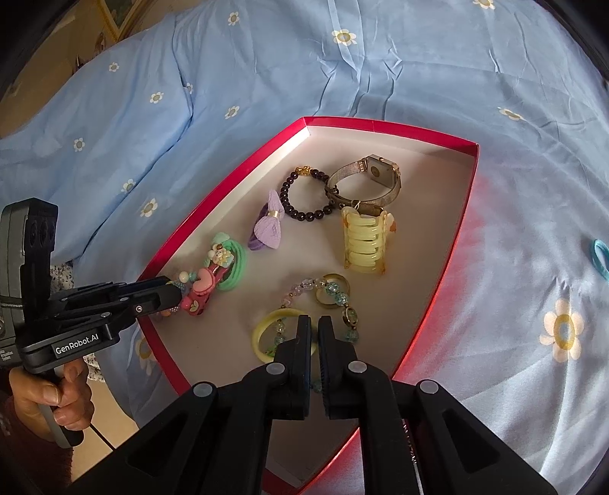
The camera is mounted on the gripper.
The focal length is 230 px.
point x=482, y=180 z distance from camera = 16.0 centimeters
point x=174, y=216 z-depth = 29.6 centimeters
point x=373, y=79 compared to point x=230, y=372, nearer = point x=230, y=372
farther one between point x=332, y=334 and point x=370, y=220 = point x=370, y=220
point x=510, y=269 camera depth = 11.2 centimeters
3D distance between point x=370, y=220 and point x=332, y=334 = 6.5 centimeters
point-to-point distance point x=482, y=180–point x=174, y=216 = 37.6 centimeters
